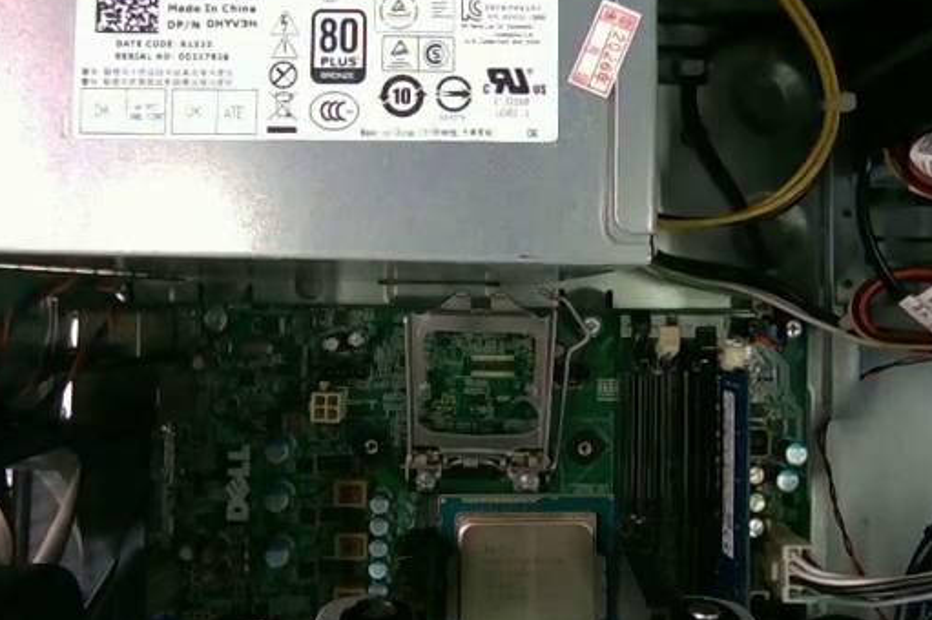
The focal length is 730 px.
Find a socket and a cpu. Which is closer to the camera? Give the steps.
Socket: at (480, 383), depth ≈ 25.6 cm
Cpu: at (524, 589), depth ≈ 15.1 cm
Depths: 15.1 < 25.6
Closer to the camera: cpu
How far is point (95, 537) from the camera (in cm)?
19.3
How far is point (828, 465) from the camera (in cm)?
26.0
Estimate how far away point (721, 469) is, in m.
0.240
